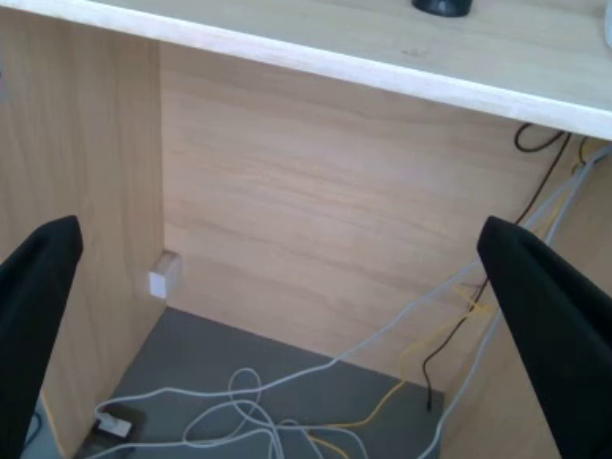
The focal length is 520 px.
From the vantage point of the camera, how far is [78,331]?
92.4cm

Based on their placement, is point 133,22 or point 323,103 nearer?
point 133,22

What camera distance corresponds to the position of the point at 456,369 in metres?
1.25

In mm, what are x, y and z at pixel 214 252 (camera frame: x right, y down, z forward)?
(-210, 54, 1192)

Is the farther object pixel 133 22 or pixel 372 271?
pixel 372 271

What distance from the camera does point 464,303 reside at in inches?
44.08

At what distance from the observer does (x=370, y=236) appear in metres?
1.08

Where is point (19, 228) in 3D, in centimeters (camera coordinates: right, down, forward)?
(-38.2, -0.1, 66.5)

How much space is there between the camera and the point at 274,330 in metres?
1.33

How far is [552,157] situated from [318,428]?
73.9cm

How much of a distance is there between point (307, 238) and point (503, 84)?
777 mm

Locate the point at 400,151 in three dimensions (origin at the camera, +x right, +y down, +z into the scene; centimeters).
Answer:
(16.5, -13.6, 95.6)

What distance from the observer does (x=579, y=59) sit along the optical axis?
0.42 meters

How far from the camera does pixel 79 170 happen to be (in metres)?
0.76

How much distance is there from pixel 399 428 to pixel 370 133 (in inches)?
27.16

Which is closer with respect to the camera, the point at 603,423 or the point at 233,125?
the point at 603,423

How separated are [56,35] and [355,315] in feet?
2.82

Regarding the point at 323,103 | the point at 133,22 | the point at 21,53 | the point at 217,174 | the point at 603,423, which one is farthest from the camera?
the point at 217,174

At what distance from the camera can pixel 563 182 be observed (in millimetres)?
931

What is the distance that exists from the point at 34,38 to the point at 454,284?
2.842 feet

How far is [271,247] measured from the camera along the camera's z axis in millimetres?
1152

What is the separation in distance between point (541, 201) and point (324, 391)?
0.64 meters

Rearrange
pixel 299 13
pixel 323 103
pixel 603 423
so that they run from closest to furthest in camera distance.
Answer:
1. pixel 603 423
2. pixel 299 13
3. pixel 323 103
